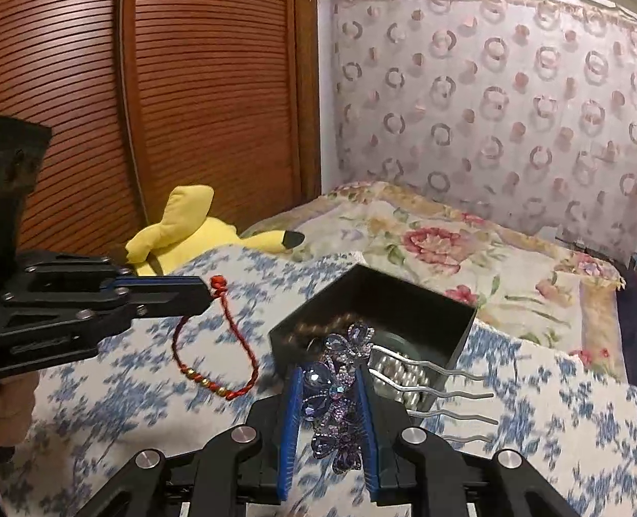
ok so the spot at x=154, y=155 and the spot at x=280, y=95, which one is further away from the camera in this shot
spot at x=280, y=95
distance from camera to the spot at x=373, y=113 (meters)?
1.991
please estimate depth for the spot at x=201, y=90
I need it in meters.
0.854
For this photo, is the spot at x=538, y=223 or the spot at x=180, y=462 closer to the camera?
spot at x=180, y=462
